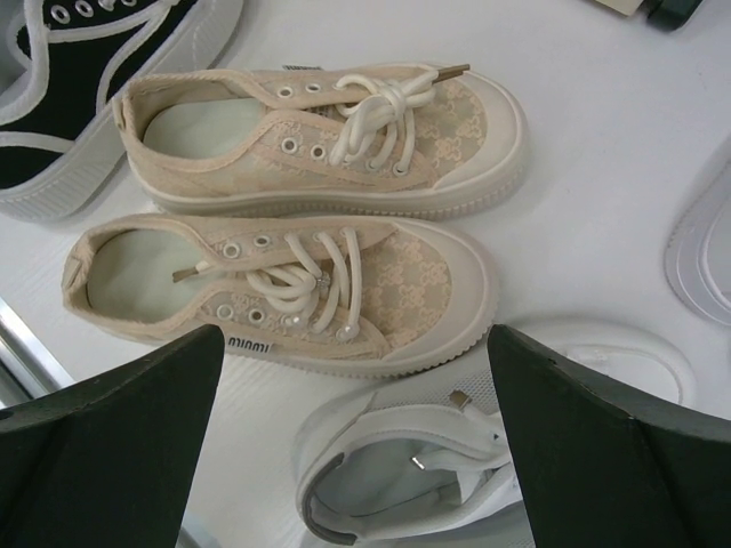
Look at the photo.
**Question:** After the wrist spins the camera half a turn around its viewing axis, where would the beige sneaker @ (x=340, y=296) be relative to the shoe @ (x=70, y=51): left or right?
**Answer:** left

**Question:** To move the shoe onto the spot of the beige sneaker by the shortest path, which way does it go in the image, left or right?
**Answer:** right

